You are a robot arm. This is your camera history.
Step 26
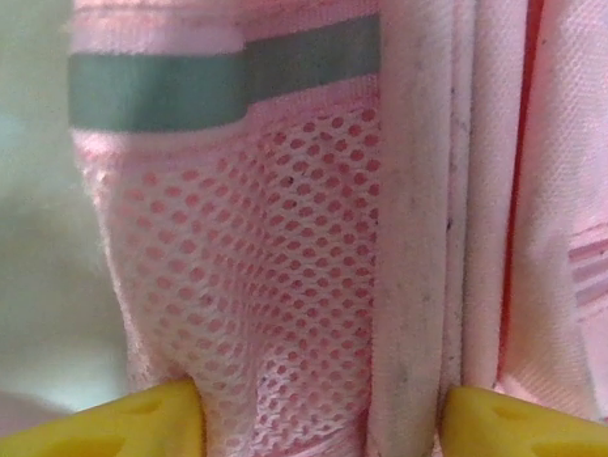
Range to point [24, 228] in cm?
10 centimetres
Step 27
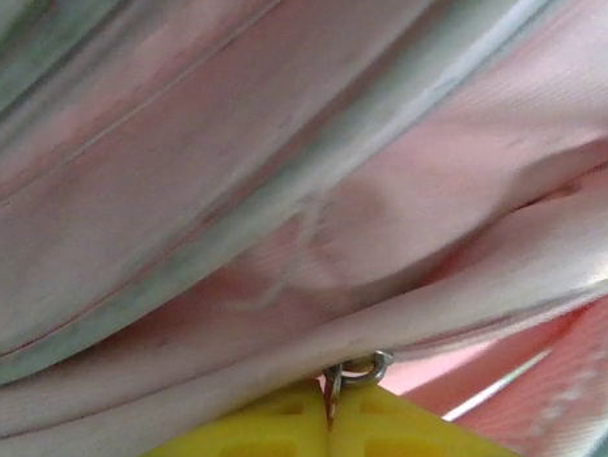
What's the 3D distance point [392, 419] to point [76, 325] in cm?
6 centimetres
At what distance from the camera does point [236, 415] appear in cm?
8 centimetres
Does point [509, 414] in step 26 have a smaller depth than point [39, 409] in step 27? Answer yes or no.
yes
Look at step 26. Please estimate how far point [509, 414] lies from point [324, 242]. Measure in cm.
4 centimetres
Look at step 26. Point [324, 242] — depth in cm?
9 centimetres
